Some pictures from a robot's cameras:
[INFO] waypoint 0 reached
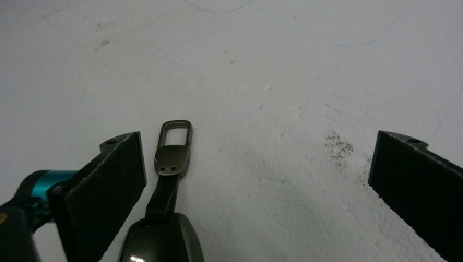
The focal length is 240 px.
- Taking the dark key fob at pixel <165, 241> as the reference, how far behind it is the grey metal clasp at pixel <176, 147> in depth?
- 44 millimeters
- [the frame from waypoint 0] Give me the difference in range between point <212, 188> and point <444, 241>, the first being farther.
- 73 millimeters
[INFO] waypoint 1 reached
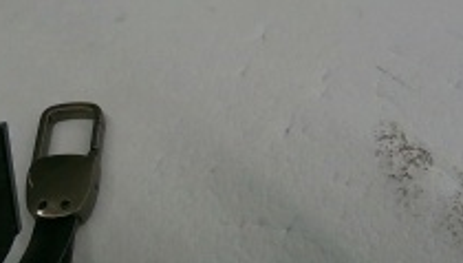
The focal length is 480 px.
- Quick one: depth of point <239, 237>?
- 140 millimeters
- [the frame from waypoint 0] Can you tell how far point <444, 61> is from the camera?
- 191 millimeters
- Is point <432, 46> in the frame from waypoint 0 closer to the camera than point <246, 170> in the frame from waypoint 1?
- no
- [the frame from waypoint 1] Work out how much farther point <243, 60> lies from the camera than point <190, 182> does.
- 26 millimeters
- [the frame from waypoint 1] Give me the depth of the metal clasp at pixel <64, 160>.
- 143 millimeters
